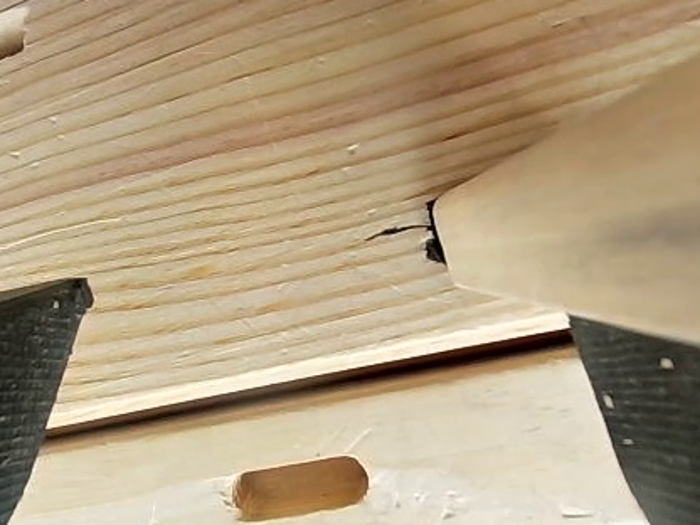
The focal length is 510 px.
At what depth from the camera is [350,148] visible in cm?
11.2

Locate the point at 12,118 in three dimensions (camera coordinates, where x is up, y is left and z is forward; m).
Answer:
(0.040, 0.093, 0.134)

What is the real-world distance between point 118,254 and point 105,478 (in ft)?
0.18

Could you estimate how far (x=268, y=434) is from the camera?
0.378 ft

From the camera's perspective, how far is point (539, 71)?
0.348 feet

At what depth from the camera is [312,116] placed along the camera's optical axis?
0.12 meters

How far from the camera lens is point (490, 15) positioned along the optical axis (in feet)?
0.36

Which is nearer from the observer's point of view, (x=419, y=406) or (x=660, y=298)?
(x=660, y=298)

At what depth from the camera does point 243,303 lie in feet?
0.37

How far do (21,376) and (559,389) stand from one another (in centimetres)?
9.7

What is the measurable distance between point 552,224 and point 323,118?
0.200 ft

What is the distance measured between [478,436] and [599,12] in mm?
89

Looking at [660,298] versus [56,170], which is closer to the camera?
[660,298]

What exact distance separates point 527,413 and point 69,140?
128 millimetres

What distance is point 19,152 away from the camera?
0.430 ft

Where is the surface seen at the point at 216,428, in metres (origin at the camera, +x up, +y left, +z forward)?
(-0.039, 0.031, 0.118)

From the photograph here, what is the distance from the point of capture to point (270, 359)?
109 mm

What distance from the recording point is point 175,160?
0.12 metres

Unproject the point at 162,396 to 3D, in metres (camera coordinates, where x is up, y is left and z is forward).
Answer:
(-0.030, 0.043, 0.113)

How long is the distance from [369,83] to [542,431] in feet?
0.27

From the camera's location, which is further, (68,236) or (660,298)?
(68,236)
